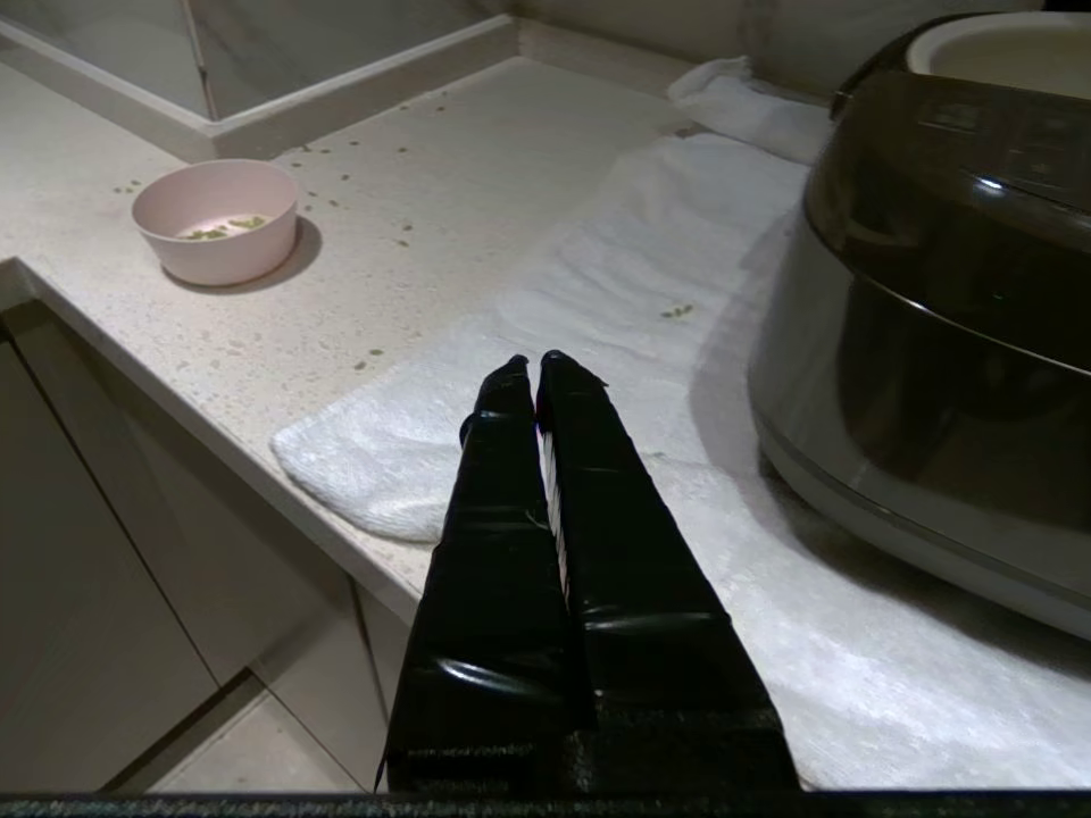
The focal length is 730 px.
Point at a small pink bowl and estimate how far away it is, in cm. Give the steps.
Pixel: (206, 200)
Edge pixels: (141, 232), (296, 213)
Size in the image = √((296 - 141)² + (232 - 213)²) = 156 px
Physical size ≈ 12.0 cm
Depth = focal length × physical size / size in the image = 730 × 12.0 / 156 = 56.2 cm
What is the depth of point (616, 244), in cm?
55.9
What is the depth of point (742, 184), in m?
0.606
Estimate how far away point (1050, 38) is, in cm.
40.6
